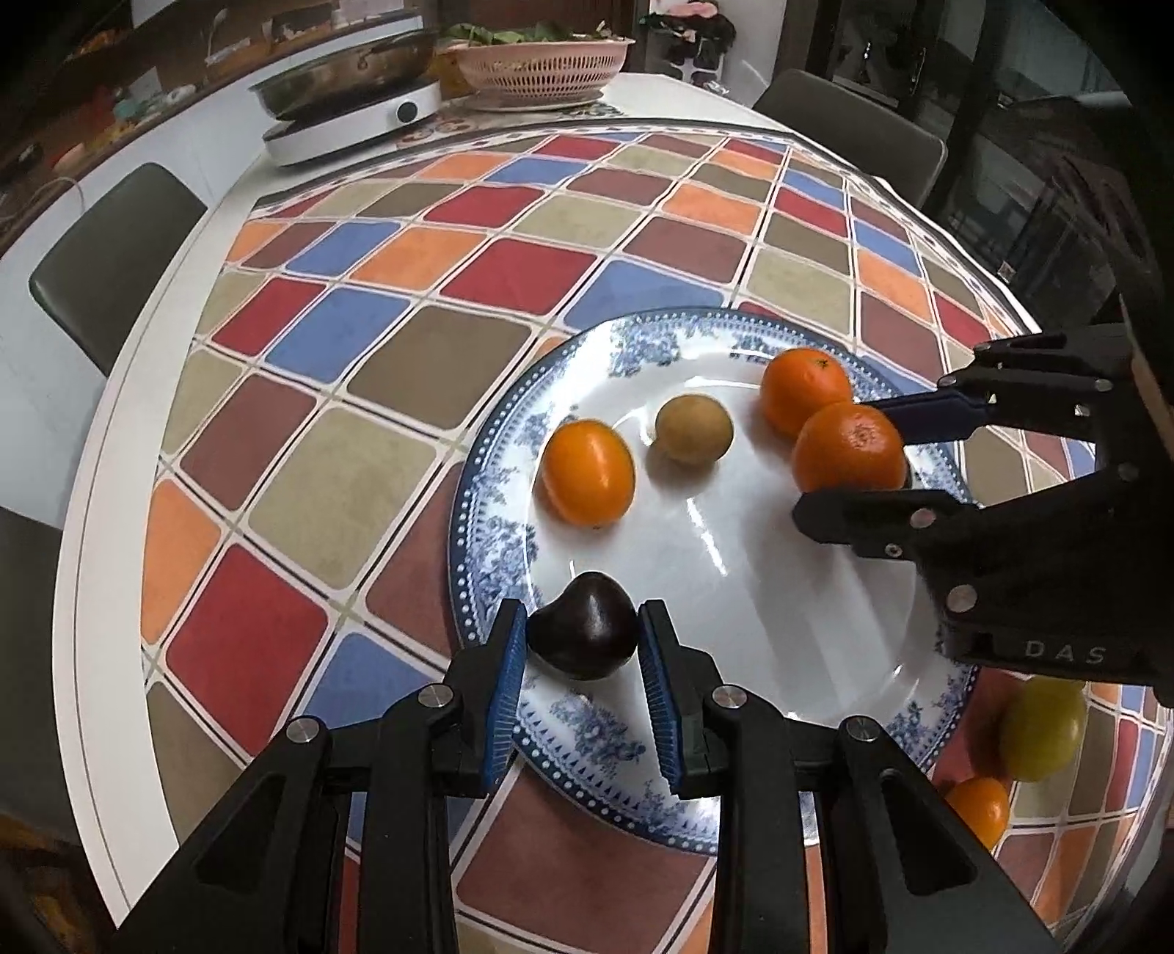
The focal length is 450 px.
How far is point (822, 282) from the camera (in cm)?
24.0
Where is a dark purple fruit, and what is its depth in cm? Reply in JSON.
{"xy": [585, 634], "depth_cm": 10.8}
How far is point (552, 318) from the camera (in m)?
0.209
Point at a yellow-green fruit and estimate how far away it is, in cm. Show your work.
Location: (695, 428)
Endpoints: (694, 394), (694, 465)
Span in the image = 465 - 394 = 71 px
True span: about 2.5 cm
Depth = focal length * true span / span in the image = 450 * 2.5 / 71 = 15.8 cm
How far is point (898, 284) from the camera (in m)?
0.254
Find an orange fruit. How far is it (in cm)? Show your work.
Location: (585, 472)
Endpoints: (587, 420), (587, 526)
Span in the image = 526 - 420 = 106 px
True span: about 3.4 cm
Depth = focal length * true span / span in the image = 450 * 3.4 / 106 = 14.4 cm
